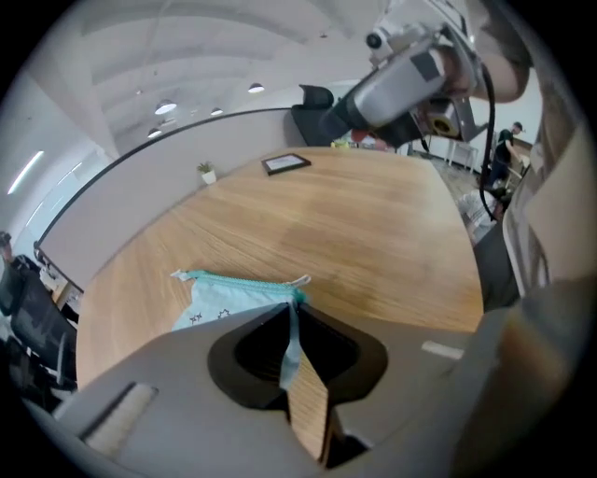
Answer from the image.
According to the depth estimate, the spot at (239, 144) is 58.4 centimeters from the camera.
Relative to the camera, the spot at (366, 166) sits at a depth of 39.7 centimeters.
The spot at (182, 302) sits 15.5 centimeters from the camera.
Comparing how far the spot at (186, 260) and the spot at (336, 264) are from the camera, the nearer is the spot at (336, 264).
